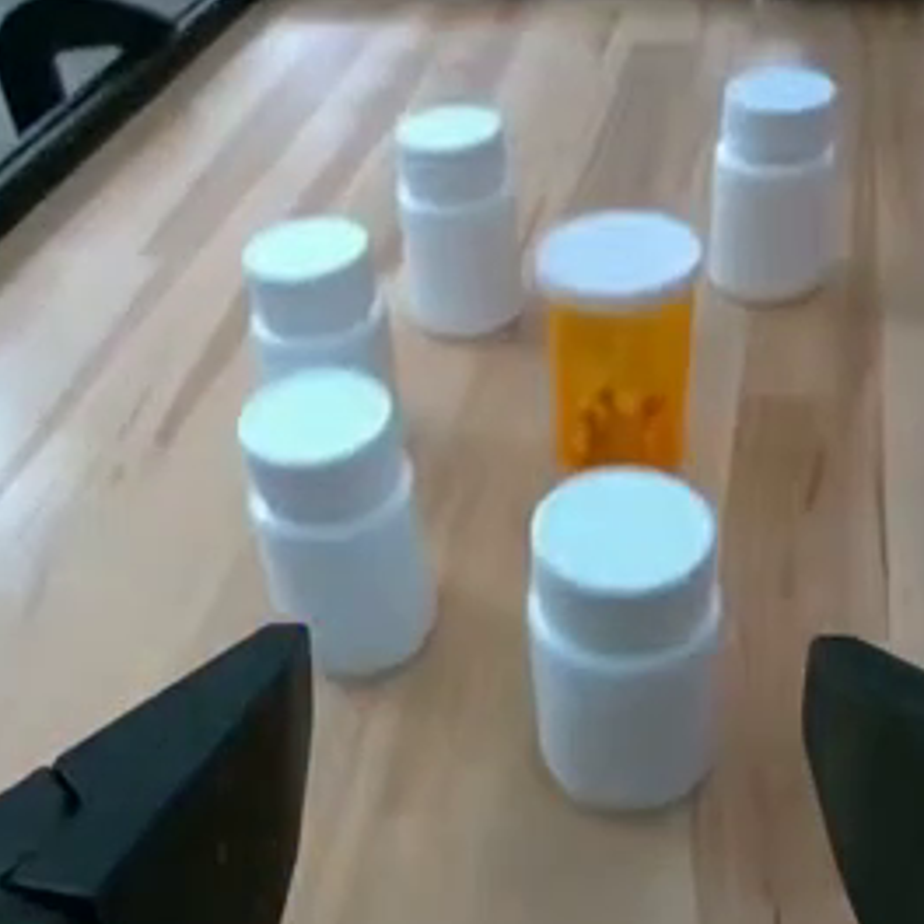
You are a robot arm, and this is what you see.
Input: Would pulling the orange-bodied bottle at (617,257) to the left bring it closer to the centre of the photo? Answer in JSON.
Output: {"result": "yes"}
Input: Assuming the orange-bodied bottle at (617,257) and the white bottle at (624,596) were identical in real size, which would cover fewer pixels, the white bottle at (624,596) or the orange-bodied bottle at (617,257)? Answer in JSON.
Output: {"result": "the orange-bodied bottle"}
